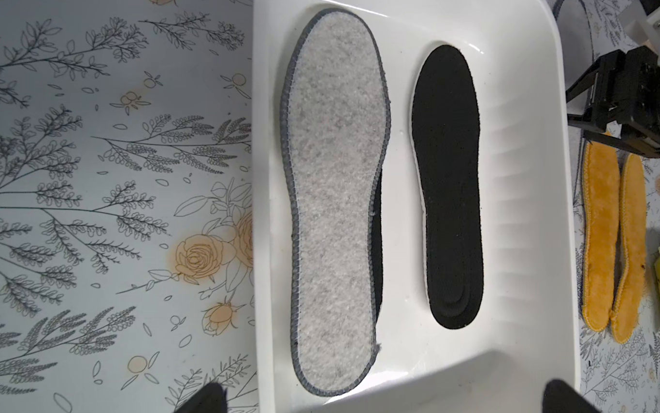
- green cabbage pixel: Green cabbage not visible.
